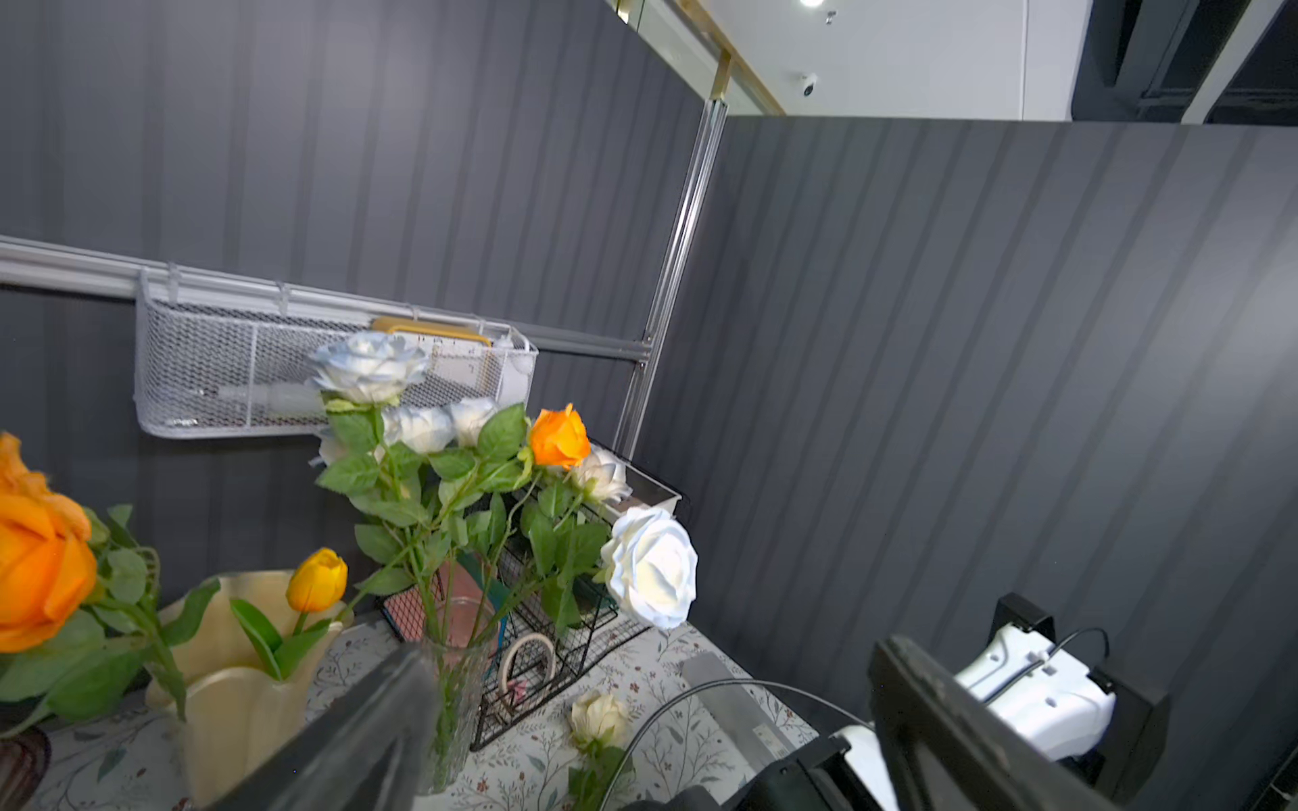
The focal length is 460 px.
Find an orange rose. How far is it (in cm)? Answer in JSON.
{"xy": [561, 446], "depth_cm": 43.7}
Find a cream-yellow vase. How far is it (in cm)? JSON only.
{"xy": [245, 711], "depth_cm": 36.7}
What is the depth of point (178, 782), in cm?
46.5
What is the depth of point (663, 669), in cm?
78.7
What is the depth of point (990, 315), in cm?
63.5
